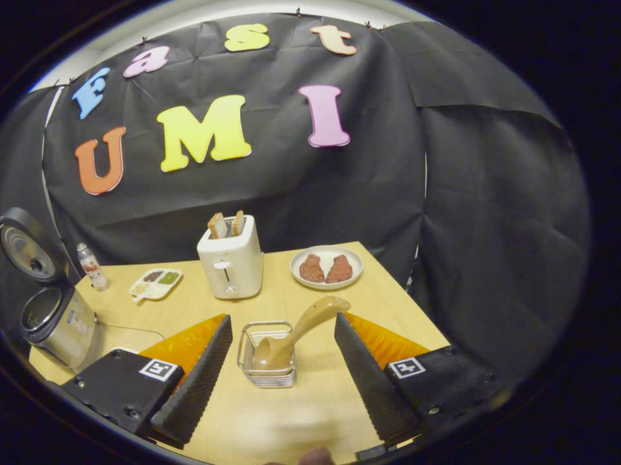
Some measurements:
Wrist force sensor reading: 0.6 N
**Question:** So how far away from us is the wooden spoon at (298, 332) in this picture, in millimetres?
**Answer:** 217

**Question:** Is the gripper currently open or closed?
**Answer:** The gripper is open.

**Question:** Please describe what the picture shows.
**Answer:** A gripper with two black and orange fingers faces a light wooden table holding various kitchen items, with colourful letters mounted on a black curtain behind it.

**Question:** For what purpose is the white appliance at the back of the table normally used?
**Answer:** Toasting slices of bread

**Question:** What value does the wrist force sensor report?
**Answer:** 0.6 N

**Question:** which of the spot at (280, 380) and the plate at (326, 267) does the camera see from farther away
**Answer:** plate

